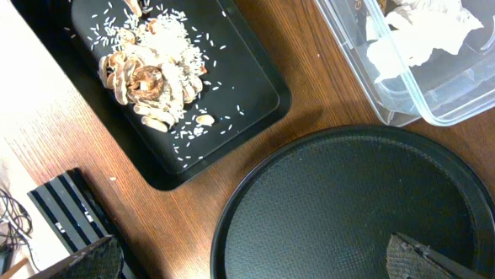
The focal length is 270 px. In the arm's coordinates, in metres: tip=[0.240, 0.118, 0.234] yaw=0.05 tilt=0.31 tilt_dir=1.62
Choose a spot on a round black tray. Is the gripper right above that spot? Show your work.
Round black tray: at (358, 184)
Spot straight below the gripper: (256, 150)
Offset right in the image ≈ 0.128 m
Offset up in the image ≈ -0.041 m
Image right, in the arm's axes = (cos(yaw), sin(yaw)) = (cos(0.05), sin(0.05)) = (0.999, 0.050)
Image up, in the arm's axes = (-sin(yaw), cos(yaw)) = (-0.050, 0.999)
Move = offset right × image right + offset up × image up = 0.128 × (0.999, 0.050) + (-0.041) × (-0.050, 0.999) = (0.130, -0.035) m
Goal = tip + move = (0.240, 0.118) + (0.130, -0.035) = (0.370, 0.083) m
Length of the move = √(0.130² + (-0.035)²) = 0.135 m
Lined up (within 0.02 m)? 0.135 ≥ 0.02, so no
